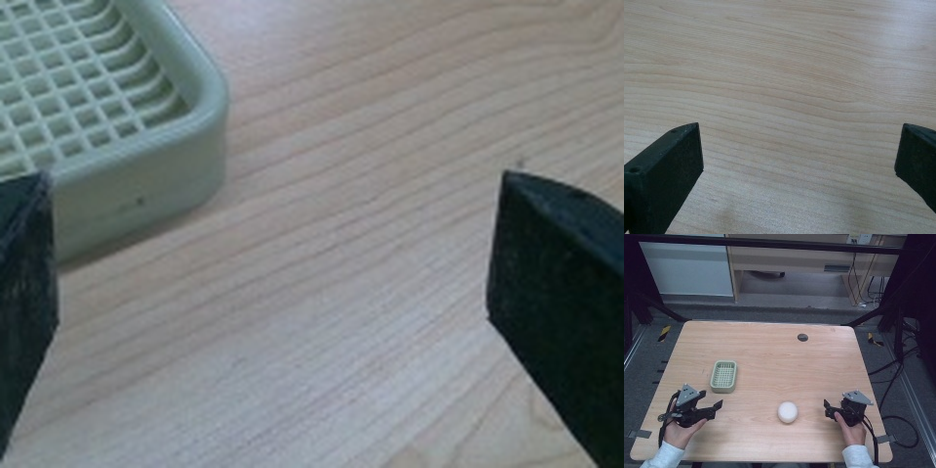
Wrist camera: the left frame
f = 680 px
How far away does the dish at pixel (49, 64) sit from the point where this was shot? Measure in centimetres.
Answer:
roughly 20.9 cm
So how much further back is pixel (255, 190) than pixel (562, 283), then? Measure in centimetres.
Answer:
roughly 12.3 cm
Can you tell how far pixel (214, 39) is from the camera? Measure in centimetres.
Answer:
roughly 25.2 cm
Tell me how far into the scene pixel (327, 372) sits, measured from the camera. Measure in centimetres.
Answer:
roughly 18.3 cm
